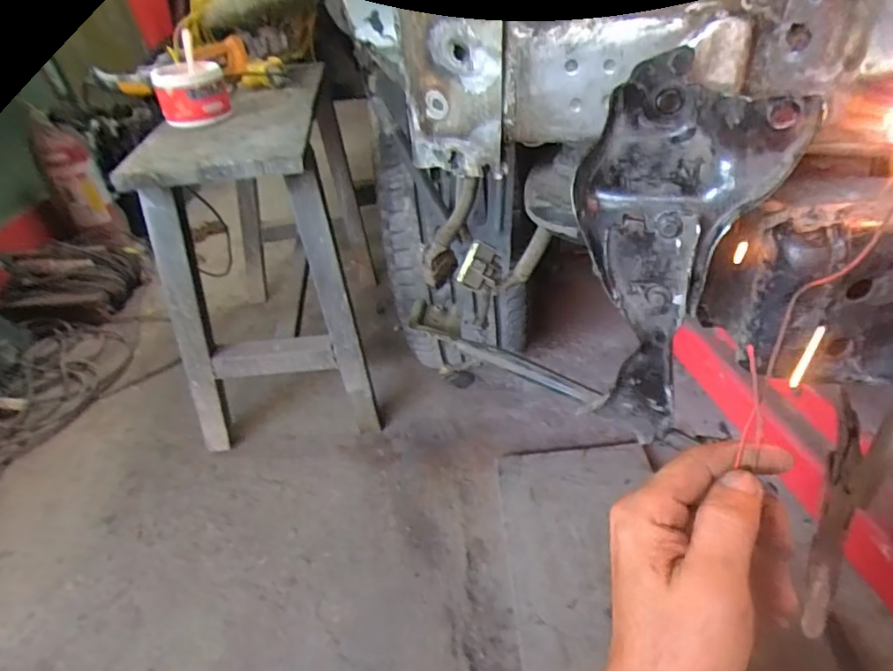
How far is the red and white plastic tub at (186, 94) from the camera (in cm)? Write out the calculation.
Endpoints: (154, 94), (229, 94)
Actual size ≈ 13.3 cm
Apparent size = 229 - 154 = 75 px
Focal length ≈ 530 px
Distance = focal length * actual size / apparent size = 530 * 13.3 / 75 = 94.0 cm
